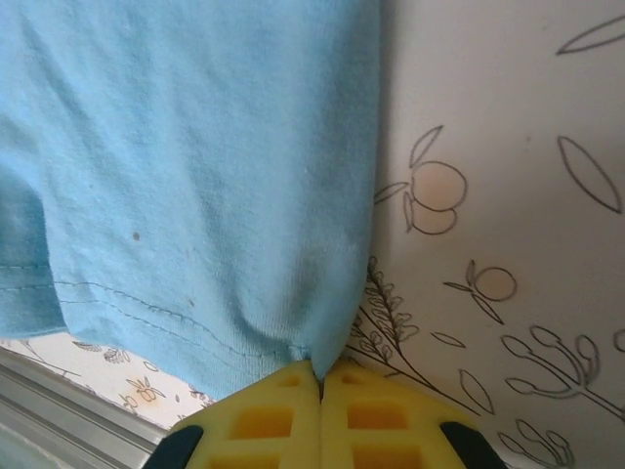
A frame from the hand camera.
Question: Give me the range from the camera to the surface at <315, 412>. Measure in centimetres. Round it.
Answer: about 7 centimetres

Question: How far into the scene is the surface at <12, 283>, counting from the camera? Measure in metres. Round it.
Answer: about 0.11 metres

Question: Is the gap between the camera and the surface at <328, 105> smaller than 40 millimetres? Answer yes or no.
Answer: no

